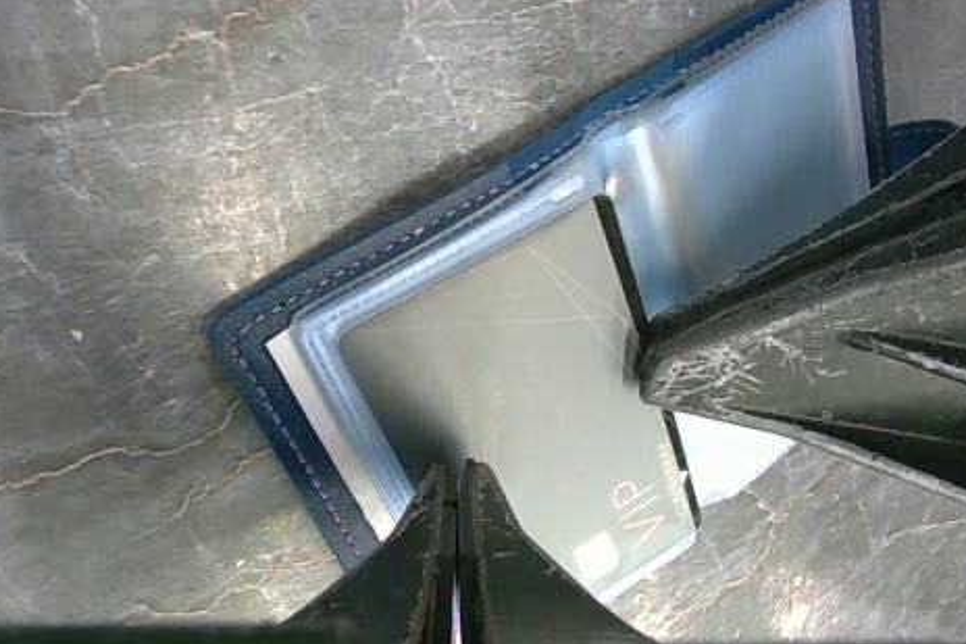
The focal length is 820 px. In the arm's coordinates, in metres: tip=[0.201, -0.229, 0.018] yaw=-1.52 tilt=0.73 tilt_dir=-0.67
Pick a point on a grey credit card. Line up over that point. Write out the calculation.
Grey credit card: pixel (519, 369)
Where the gripper would land: (425, 464)
Error right in the image ≈ 0.015 m
Error up in the image ≈ 0.019 m
Image right, in the arm's axes = (cos(yaw), sin(yaw)) = (cos(-1.52), sin(-1.52)) = (0.051, -0.999)
Image up, in the arm's axes = (-sin(yaw), cos(yaw)) = (0.999, 0.051)
Move = error right * image right + error up * image up = 0.015 * (0.051, -0.999) + 0.019 * (0.999, 0.051) = (0.020, -0.014) m
New position = tip + move = (0.201, -0.229) + (0.020, -0.014) = (0.221, -0.243) m
Length of the move = sqrt(0.020^2 + (-0.014)^2) = 0.024 m
Lined up to begin with (within 0.02 m)? 0.024 >= 0.02, so no
